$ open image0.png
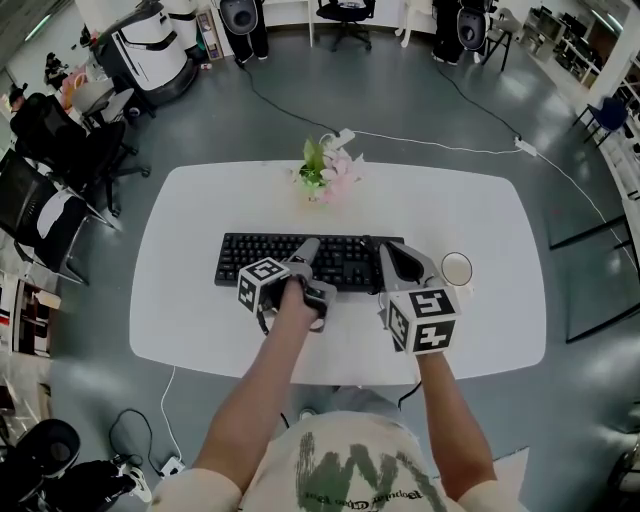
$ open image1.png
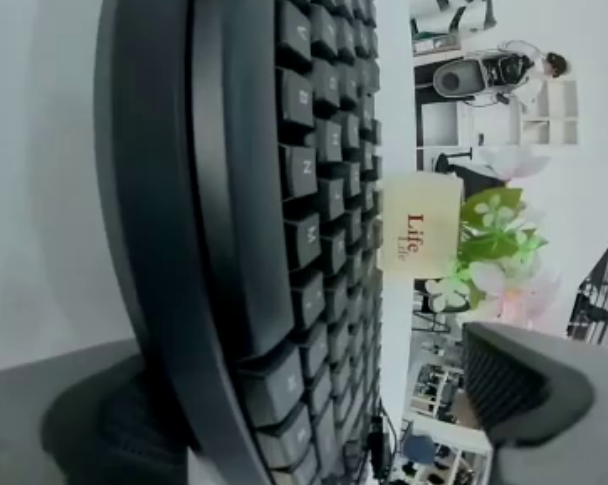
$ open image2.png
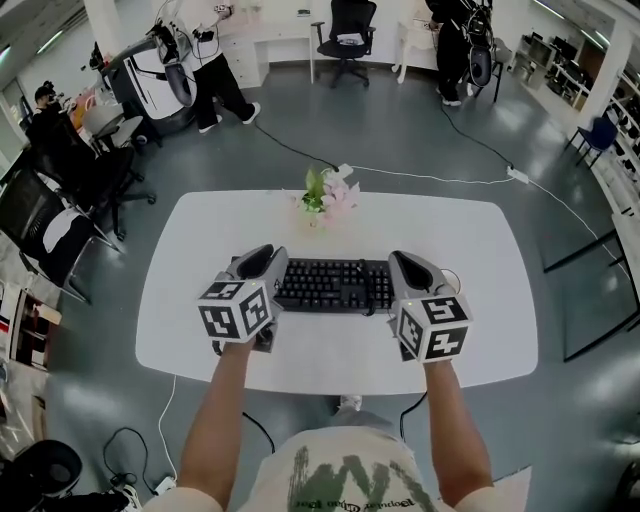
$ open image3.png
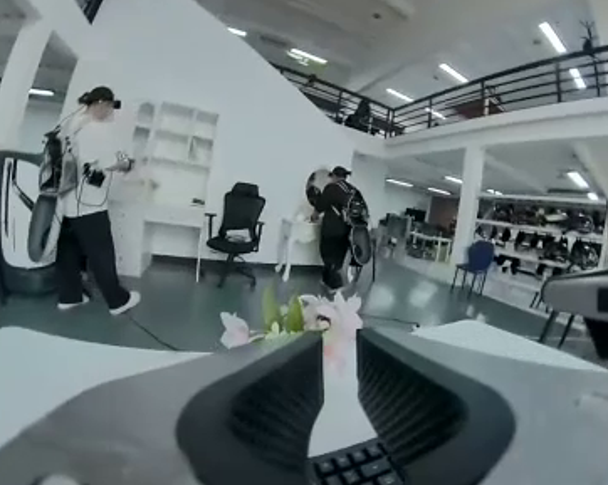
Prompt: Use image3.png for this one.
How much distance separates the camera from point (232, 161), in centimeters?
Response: 281 cm

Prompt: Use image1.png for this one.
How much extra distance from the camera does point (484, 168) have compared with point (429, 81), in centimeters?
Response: 32 cm

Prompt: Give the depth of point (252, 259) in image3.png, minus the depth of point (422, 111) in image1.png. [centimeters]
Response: 69 cm

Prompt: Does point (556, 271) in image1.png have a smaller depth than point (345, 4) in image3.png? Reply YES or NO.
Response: YES

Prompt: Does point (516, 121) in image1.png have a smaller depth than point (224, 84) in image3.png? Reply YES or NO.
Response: YES

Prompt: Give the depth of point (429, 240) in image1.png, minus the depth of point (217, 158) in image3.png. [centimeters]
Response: -247 cm

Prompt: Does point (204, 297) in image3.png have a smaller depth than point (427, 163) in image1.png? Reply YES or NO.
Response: YES

